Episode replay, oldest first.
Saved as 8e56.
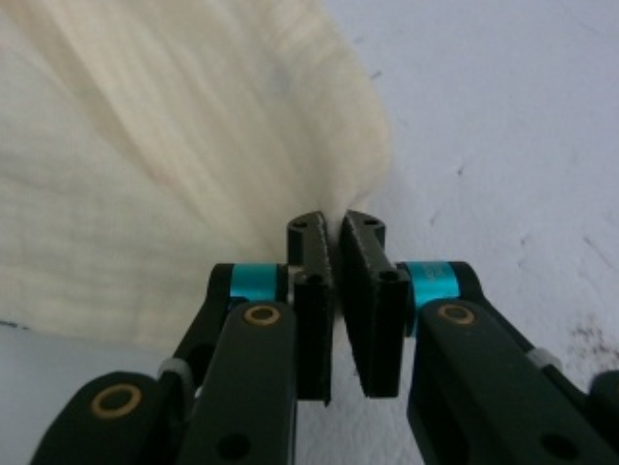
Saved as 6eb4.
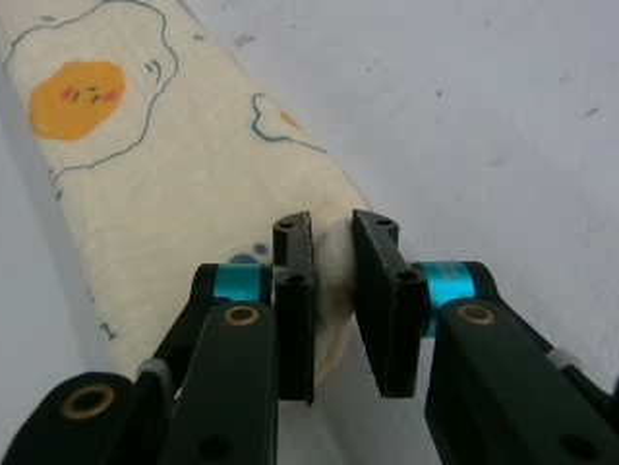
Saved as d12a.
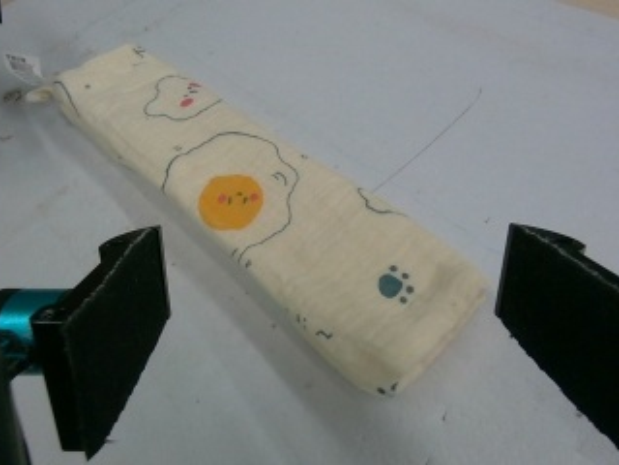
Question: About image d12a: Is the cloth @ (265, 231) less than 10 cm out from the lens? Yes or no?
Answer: No.

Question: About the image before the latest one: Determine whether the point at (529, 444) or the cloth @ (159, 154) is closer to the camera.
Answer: The point at (529, 444).

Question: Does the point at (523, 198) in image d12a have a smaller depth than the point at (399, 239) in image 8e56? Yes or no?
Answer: No.

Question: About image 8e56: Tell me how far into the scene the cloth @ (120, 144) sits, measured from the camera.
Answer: ~10.8 cm.

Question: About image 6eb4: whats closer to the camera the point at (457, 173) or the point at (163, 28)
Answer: The point at (457, 173).

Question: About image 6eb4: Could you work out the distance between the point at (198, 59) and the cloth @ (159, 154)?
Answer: ~5.0 cm.

